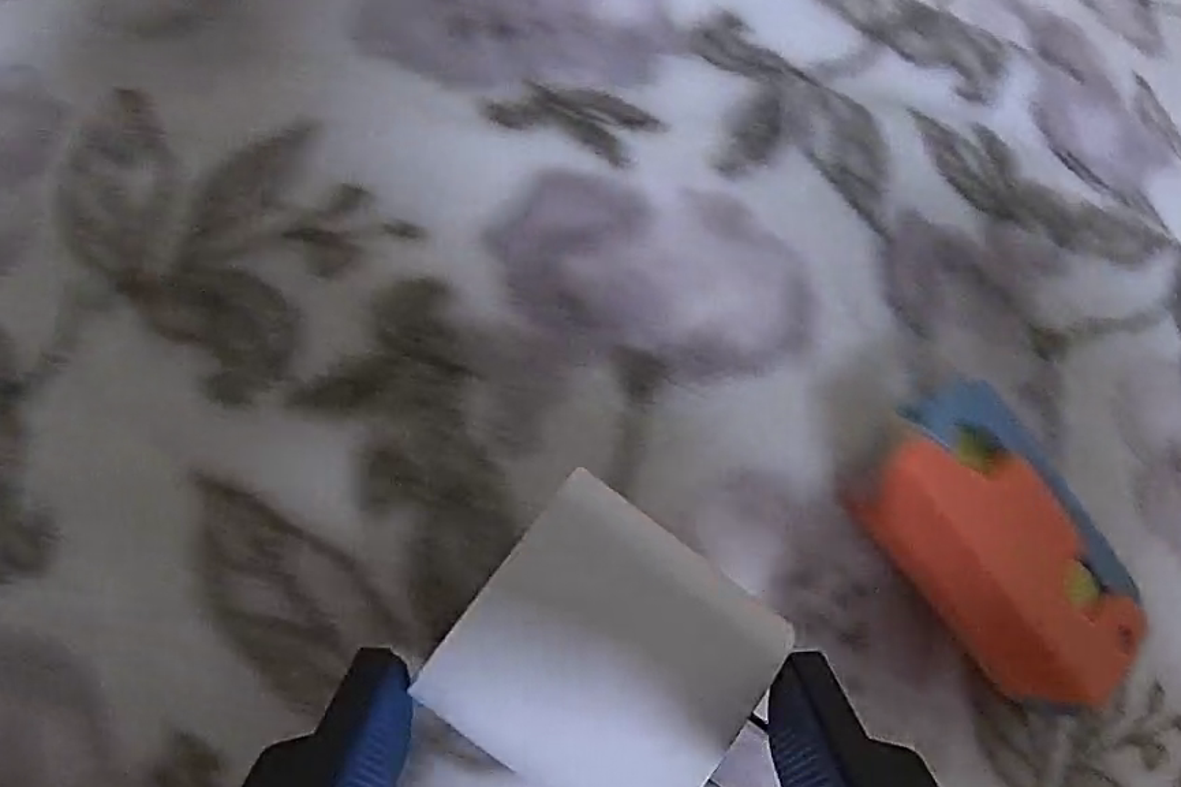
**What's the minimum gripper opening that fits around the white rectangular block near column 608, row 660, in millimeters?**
42 mm

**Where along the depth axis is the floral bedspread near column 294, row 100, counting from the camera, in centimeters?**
15.8 cm

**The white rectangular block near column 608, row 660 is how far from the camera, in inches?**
4.4 in

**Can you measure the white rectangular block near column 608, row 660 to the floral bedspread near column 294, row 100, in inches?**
5.0 in

